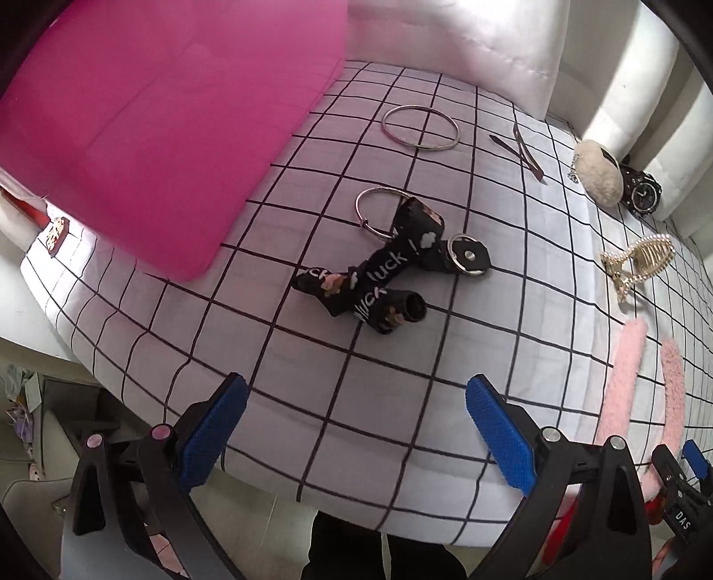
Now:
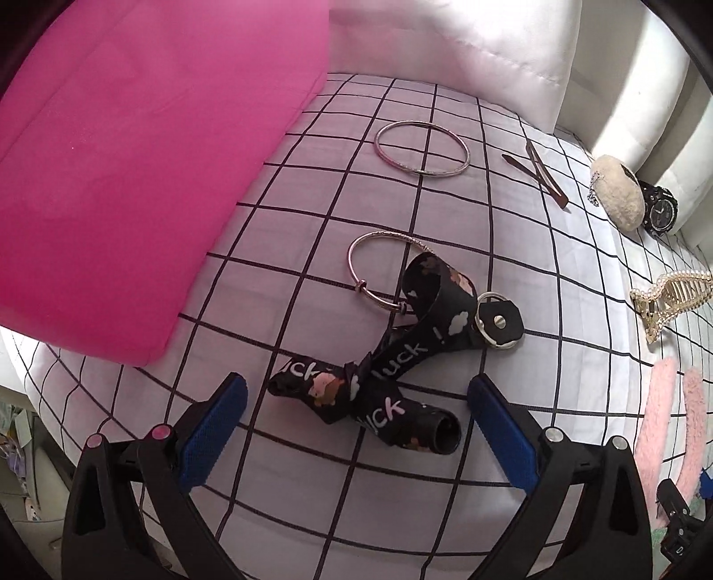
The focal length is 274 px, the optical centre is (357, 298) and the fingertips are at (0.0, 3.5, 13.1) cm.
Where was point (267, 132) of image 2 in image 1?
[294, 110]
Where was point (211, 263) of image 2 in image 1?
[249, 206]
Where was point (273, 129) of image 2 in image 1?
[299, 107]
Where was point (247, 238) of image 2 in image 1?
[278, 189]
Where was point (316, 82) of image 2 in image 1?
[335, 68]
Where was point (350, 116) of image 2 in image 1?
[363, 100]
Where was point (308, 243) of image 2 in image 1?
[325, 193]
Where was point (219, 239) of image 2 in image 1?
[256, 190]
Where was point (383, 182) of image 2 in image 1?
[386, 152]
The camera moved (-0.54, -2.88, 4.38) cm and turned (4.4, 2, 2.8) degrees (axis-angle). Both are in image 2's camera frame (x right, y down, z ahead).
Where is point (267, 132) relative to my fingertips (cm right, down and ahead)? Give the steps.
In image 1: (294, 110)
Lens distortion: large, but it mostly cancels out here
Without the rotation = (294, 110) rotated by (-4.4, -2, -2.8) degrees = (279, 141)
Disparity in x = 279 − 267 = 12 px
Pixels from centre = 279 − 357 = -78 px
Depth = (focal length × move right − pixels from centre × move ahead) / disparity = (274 × (-0.54) − (-78) × 4.38) / 12 = (-147.96 − (-341.64)) / 12 = 193.68 / 12 = 16.1 cm
Right of the camera ≈ -6.5 cm
Down from the camera ≈ -11.7 cm
Offset = (right, down, depth) − fingertips = (-6.5, -11.7, 16.1) − (0.0, 3.5, 13.1) = (-6.5, -15.2, 3.0) cm
Between the fingers? no
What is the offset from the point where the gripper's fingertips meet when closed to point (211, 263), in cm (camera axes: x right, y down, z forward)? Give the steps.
In image 1: (249, 206)
Lens distortion: too large to triangulate
Depth ≈ 13.8 cm
Right of the camera ≈ -8.2 cm
Down from the camera ≈ -2.0 cm
Offset = (right, down, depth) − fingertips = (-8.2, -2.0, 13.8) − (0.0, 3.5, 13.1) = (-8.2, -5.5, 0.7) cm
Between the fingers? no
